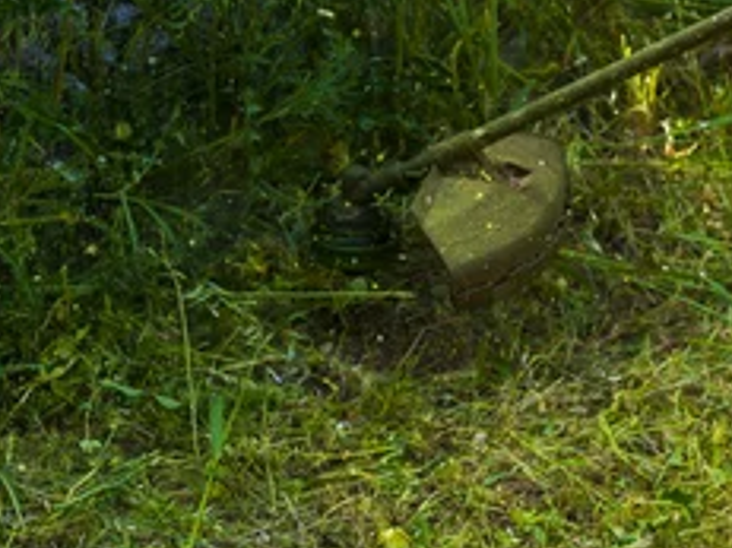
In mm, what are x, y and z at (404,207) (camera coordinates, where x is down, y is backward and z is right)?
(-131, -4480, 75)

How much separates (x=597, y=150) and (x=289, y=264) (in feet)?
2.60

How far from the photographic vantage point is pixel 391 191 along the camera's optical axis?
4.56 meters

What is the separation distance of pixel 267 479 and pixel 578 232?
1.00 metres

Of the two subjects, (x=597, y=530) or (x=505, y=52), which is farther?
(x=505, y=52)

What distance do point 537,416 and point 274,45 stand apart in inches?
36.8

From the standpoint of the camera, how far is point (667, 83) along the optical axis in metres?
4.93

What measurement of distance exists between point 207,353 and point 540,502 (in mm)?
707

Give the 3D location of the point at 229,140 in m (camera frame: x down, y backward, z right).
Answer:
(-0.26, -4.38, -0.26)

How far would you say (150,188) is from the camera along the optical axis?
4.44 m

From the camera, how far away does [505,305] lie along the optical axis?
176 inches

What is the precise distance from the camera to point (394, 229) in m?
4.50

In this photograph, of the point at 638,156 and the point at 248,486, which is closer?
the point at 248,486

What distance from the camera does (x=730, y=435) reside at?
410 cm

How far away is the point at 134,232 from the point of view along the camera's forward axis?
423cm

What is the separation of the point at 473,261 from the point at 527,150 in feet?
1.22

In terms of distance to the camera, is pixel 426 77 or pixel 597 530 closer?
pixel 597 530

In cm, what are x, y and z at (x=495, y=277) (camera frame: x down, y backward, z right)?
(1, -436, 25)

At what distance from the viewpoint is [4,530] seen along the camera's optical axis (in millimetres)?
3784

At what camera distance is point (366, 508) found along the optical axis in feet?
12.9

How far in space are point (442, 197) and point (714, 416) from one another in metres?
0.68
